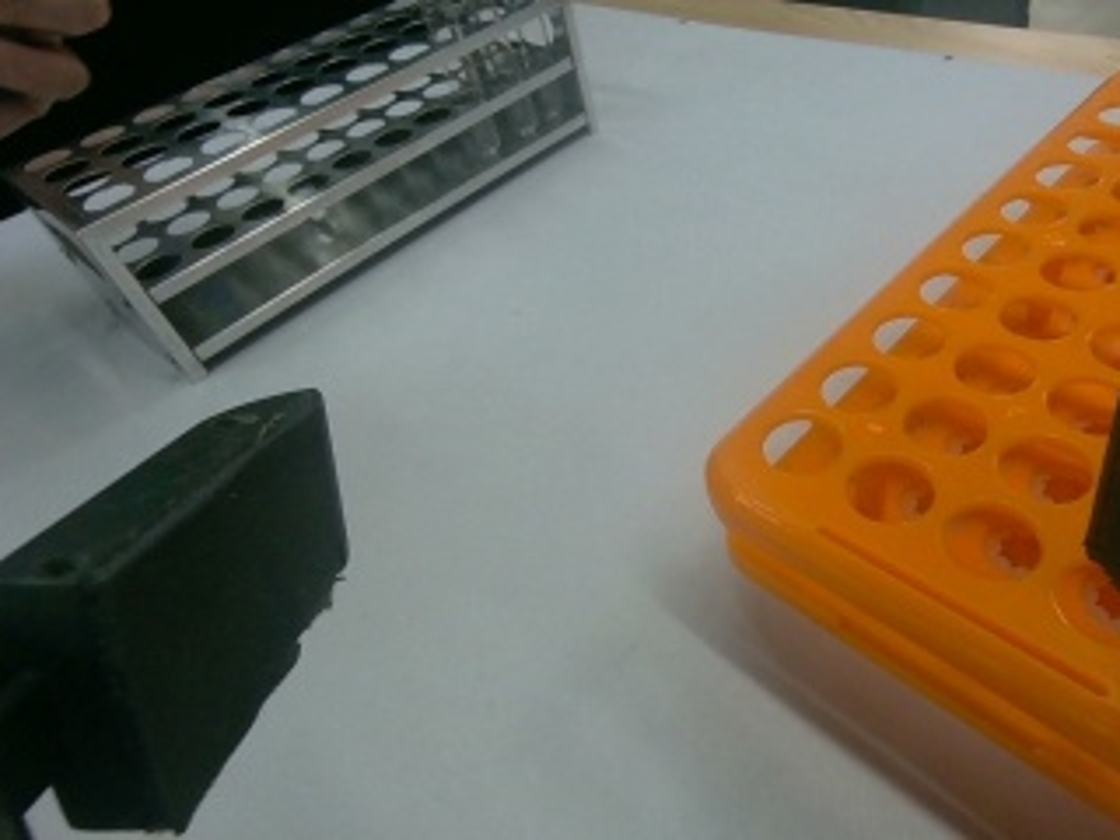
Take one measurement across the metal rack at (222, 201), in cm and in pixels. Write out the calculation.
True span ≈ 10.5 cm
Opposite edges: (267, 60), (386, 245)
Apparent span = √((386 - 267)² + (245 - 60)²) = 220 px
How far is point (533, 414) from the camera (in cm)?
26.6
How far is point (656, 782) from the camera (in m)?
0.17
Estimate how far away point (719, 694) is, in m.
0.18
